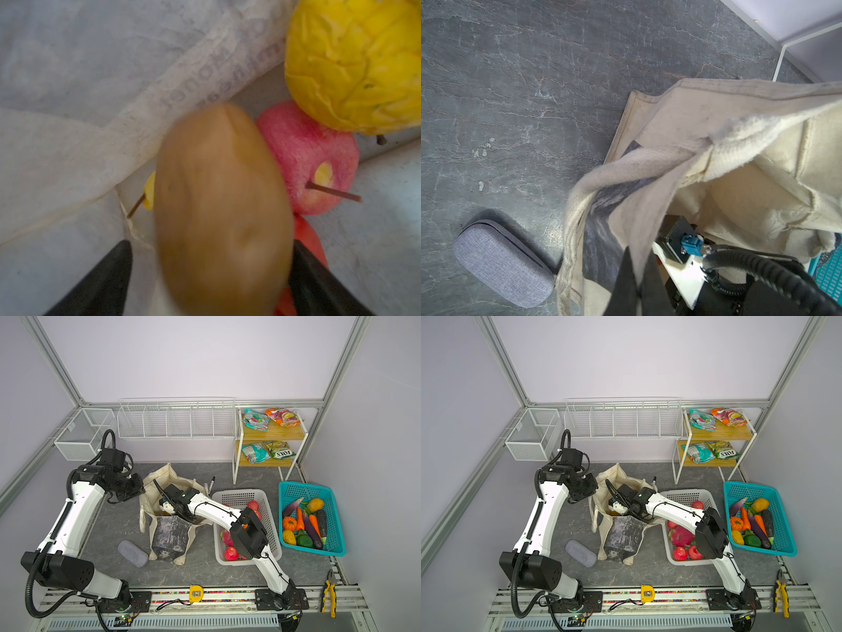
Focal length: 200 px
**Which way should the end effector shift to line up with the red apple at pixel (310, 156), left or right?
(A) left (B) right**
B

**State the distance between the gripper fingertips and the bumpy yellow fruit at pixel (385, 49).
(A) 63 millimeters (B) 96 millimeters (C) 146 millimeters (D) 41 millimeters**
B

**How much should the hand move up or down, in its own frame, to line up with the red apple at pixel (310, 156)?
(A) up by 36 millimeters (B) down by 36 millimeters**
A

